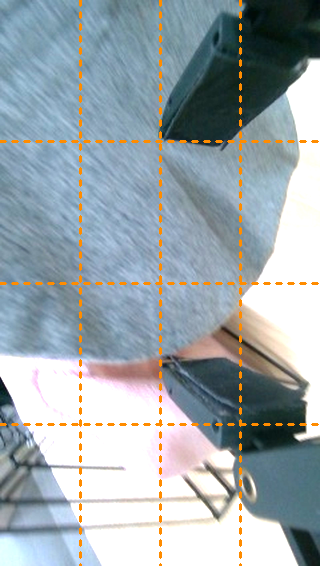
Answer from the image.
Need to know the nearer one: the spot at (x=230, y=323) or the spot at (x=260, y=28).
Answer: The spot at (x=260, y=28).
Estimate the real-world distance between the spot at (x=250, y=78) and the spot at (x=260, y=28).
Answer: 1 cm.
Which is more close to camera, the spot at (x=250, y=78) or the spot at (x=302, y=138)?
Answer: The spot at (x=250, y=78).
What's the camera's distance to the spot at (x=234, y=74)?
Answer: 7 cm.
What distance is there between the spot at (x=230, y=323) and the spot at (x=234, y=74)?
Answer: 24 cm.
